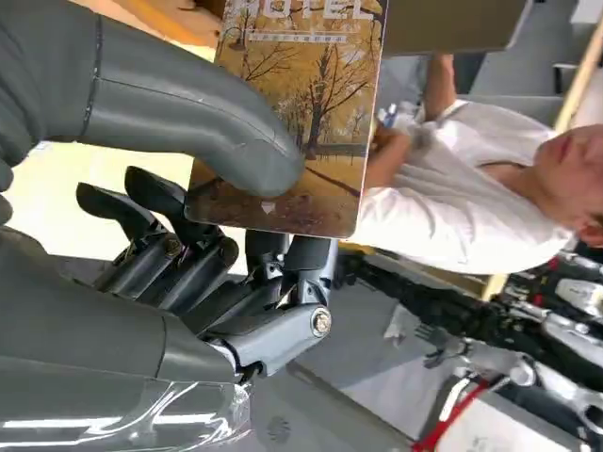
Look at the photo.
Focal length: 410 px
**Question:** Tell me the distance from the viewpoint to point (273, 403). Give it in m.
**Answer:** 1.398 meters, roughly.

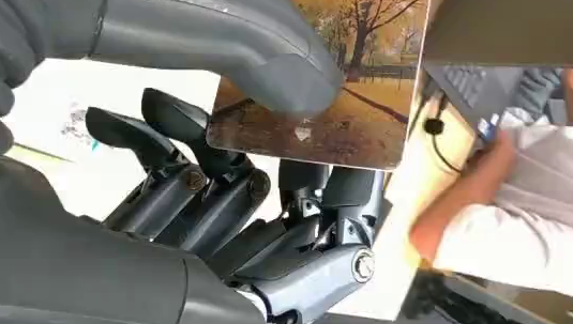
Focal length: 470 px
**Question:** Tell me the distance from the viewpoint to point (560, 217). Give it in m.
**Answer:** 0.592 meters, roughly.

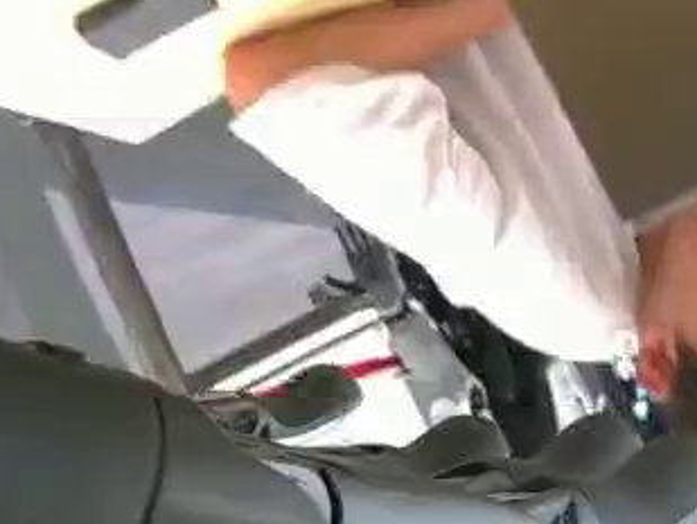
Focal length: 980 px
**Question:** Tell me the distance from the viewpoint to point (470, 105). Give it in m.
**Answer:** 0.730 meters, roughly.

